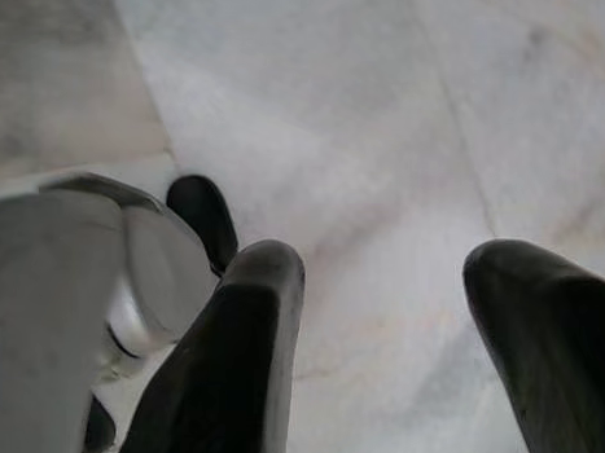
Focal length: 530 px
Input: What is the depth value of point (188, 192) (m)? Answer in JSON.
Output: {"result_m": 0.594}
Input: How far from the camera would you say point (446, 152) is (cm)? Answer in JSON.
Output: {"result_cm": 62.1}
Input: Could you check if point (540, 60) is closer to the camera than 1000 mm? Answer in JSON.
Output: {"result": true}
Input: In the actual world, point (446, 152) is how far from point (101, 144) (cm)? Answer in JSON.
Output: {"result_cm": 40.1}
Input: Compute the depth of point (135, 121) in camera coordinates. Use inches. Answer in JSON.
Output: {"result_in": 23.7}
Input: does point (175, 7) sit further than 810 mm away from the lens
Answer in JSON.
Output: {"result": false}
